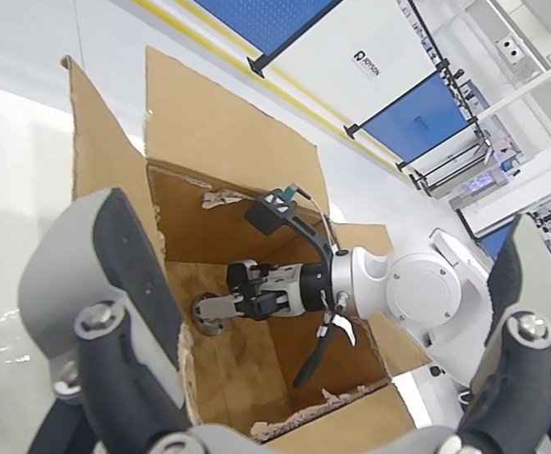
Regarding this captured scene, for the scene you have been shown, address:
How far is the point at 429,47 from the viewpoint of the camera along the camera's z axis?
2.97 meters

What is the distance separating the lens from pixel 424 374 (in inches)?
98.21

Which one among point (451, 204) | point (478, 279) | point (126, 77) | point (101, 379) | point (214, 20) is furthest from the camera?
point (451, 204)

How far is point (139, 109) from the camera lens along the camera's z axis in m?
1.66

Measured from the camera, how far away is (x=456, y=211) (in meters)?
5.64

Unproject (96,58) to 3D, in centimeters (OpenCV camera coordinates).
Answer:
(-71.4, -67.4, 160.2)

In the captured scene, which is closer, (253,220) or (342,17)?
(253,220)

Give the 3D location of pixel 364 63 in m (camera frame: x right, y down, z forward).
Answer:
(0.699, -1.295, 2.983)

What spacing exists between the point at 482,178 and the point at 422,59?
2769 millimetres

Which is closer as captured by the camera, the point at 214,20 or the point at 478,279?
the point at 478,279

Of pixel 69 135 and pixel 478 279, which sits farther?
pixel 69 135

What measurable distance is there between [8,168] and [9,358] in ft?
0.64

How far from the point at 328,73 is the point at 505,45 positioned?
13.840 ft

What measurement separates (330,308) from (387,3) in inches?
106.73

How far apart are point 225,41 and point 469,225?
444.9 centimetres

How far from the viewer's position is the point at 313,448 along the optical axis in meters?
0.32

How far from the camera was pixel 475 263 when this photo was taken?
15.47 inches

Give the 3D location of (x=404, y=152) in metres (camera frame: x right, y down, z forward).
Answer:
(1.456, -0.842, 4.304)

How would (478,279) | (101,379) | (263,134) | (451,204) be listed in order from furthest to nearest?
(451,204) → (263,134) → (478,279) → (101,379)

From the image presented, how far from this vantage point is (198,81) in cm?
42.8

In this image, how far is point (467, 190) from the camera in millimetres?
5318

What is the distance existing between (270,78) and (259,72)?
6.47 inches

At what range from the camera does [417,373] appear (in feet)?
7.97
